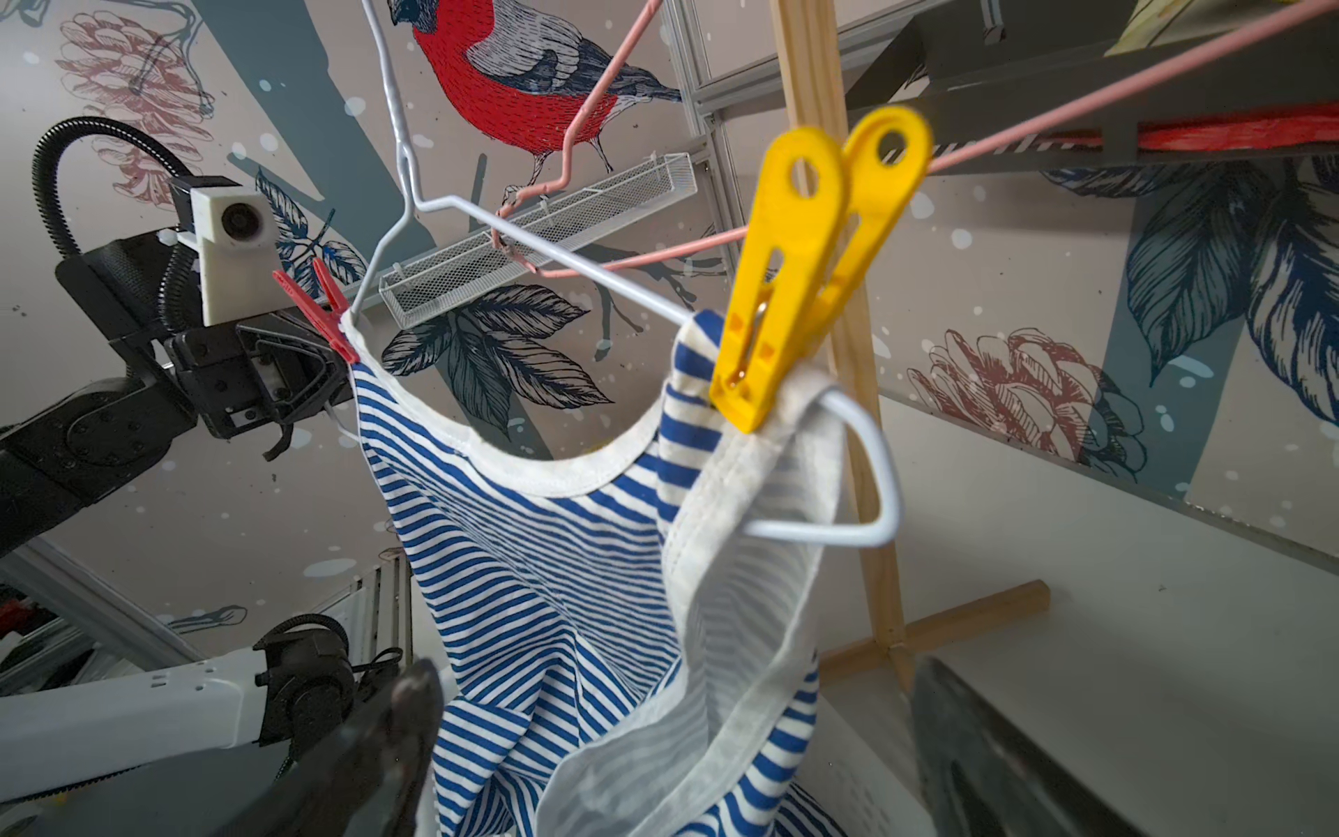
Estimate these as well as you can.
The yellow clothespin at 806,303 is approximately 0.8 inches in width.
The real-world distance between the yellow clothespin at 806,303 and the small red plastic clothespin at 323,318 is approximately 11.4 inches.
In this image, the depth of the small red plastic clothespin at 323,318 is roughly 10.4 inches.
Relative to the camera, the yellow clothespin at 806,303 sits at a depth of 3.0 inches.
